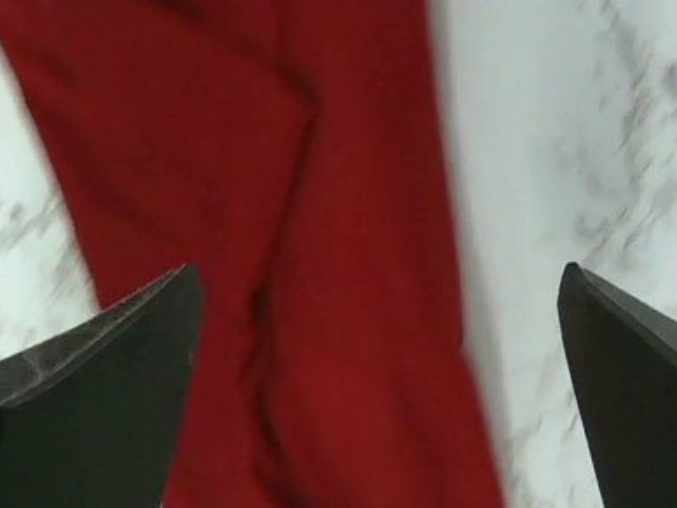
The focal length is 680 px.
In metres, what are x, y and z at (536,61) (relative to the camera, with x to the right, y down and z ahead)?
(0.082, -0.079, 0.271)

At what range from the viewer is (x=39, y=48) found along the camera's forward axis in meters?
0.355

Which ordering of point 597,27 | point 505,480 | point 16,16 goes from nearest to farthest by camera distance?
point 597,27 < point 505,480 < point 16,16

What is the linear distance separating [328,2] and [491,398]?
188mm

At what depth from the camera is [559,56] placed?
0.267 meters

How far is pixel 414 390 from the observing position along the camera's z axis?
12.09 inches

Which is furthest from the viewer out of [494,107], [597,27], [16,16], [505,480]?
[16,16]

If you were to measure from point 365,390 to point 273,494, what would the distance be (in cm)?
7.7

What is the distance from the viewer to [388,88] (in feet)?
0.942

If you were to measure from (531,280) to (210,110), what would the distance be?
0.545ft

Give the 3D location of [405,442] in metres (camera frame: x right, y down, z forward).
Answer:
(0.031, 0.084, 0.314)

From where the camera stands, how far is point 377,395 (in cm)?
31.4

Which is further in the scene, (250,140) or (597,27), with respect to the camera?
(250,140)

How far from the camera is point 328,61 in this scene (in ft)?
0.970

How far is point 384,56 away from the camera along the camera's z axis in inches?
11.24

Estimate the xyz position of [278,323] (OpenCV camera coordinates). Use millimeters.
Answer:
(-28, 32, 327)

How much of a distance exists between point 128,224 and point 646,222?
0.245 meters

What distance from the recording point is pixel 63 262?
0.382 metres

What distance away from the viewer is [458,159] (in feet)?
0.953

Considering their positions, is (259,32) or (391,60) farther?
(259,32)

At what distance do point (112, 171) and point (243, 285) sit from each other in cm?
9.2
